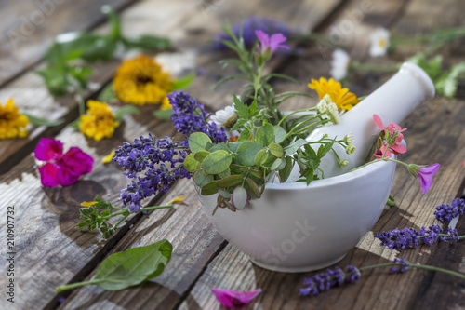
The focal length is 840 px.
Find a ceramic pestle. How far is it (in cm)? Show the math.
Location: (379, 105)
Endpoints: (320, 165), (425, 73)
Size in the image = sqrt((425 - 320)^2 + (165 - 73)^2) = 140 px
Real size ≈ 9.6 cm
Distance = focal length * real size / size in the image = 840 * 9.6 / 140 = 57.6 cm
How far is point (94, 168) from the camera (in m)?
0.653
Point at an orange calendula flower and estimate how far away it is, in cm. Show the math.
Location: (142, 82)
Endpoints: (114, 77), (171, 87)
Size in the image = sqrt((171 - 114)^2 + (87 - 77)^2) = 58 px
Real size ≈ 5.2 cm
Distance = focal length * real size / size in the image = 840 * 5.2 / 58 = 75.3 cm
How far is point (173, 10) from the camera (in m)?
1.020
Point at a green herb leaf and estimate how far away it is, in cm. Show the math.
Location: (129, 267)
Endpoints: (57, 290), (172, 250)
Size in the image = sqrt((172 - 57)^2 + (290 - 250)^2) = 122 px
Real size ≈ 7.7 cm
Distance = focal length * real size / size in the image = 840 * 7.7 / 122 = 53.0 cm
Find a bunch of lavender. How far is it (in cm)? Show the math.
Location: (163, 153)
Endpoints: (121, 200), (203, 105)
Size in the image = sqrt((203 - 121)^2 + (200 - 105)^2) = 125 px
Real size ≈ 8.0 cm
Distance = focal length * real size / size in the image = 840 * 8.0 / 125 = 53.8 cm
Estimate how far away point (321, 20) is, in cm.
93.6
